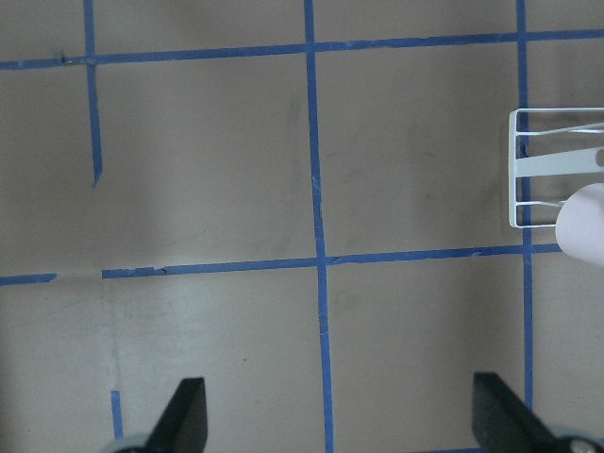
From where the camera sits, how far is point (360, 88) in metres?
0.489

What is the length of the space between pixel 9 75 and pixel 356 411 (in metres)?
0.546

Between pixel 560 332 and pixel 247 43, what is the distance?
486mm

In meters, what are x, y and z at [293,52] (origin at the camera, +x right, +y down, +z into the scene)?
(-0.011, -0.193, 0.485)

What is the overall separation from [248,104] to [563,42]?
0.359m

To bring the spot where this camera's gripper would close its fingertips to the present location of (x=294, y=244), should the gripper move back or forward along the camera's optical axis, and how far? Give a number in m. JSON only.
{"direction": "forward", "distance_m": 0.339}

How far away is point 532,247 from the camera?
50.3 cm

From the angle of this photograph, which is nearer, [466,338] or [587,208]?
[587,208]

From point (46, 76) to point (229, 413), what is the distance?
0.433 m

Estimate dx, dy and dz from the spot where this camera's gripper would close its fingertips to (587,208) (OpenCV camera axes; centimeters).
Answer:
(24.2, -7.4, 23.1)

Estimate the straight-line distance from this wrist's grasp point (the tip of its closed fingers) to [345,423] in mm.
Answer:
396

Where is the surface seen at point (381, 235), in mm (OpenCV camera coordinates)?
(89, 10, 500)

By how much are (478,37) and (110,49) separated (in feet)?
1.332

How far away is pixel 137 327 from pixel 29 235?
0.159 metres

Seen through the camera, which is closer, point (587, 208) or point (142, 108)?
point (587, 208)

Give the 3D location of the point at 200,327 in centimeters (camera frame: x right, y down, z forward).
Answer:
(-11.9, 11.7, 50.5)

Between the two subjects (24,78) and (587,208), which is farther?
(24,78)

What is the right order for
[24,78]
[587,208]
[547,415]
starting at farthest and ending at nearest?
[547,415]
[24,78]
[587,208]

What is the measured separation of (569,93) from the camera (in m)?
0.491

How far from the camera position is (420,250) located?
50.2 centimetres

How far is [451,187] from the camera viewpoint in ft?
1.632

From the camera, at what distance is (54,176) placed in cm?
49.0

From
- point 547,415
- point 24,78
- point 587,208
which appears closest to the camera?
point 587,208

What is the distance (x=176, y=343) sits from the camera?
1.658ft

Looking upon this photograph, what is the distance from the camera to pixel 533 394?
1.689 feet

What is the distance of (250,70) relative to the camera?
48.6 cm

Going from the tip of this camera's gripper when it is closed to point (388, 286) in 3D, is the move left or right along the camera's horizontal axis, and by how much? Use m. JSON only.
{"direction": "right", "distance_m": 0.085}
